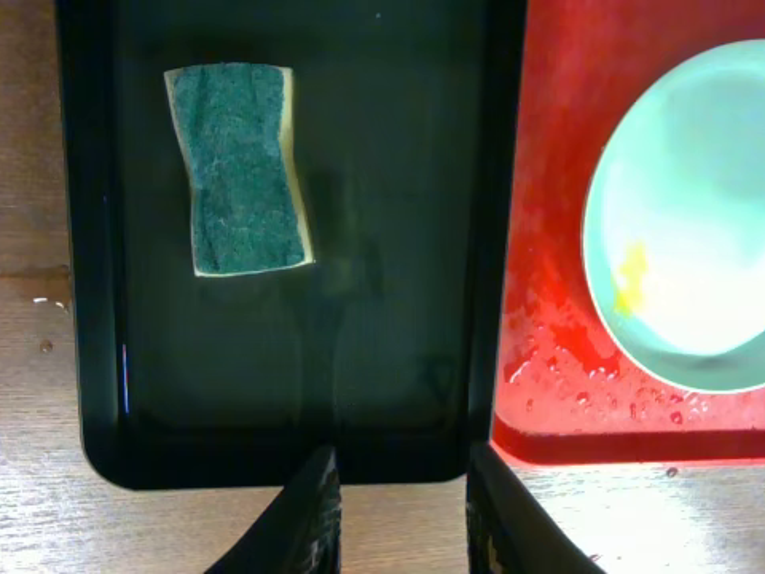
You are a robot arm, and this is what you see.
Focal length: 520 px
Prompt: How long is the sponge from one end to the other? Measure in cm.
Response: ~8.9 centimeters

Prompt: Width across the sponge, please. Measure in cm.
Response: ~4.5 centimeters

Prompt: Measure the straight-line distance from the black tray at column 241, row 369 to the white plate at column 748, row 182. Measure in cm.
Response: ~29.8 centimeters

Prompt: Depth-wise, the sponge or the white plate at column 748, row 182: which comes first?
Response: The sponge

